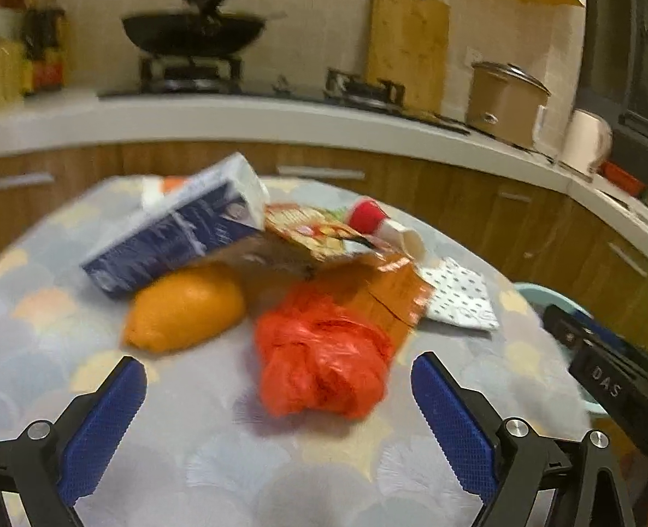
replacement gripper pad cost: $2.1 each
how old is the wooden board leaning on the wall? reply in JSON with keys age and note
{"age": null, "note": "can't tell the board's age from a photo"}

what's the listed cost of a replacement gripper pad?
A replacement gripper pad costs $2.1.

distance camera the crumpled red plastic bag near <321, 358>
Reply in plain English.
The range from the camera to the crumpled red plastic bag near <321, 358> is 16.5 cm.

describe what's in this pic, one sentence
A robot gripper's blue-padded fingers are in front of a kitchen table holding a carton, an orange fruit-like item, a crumpled red bag and some packaging, with a curved counter and stove behind.

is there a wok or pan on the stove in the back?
Yes, a dark pan is sitting on the stove.

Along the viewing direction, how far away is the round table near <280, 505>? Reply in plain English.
The distance between the camera and the round table near <280, 505> comes out to 13.5 cm.

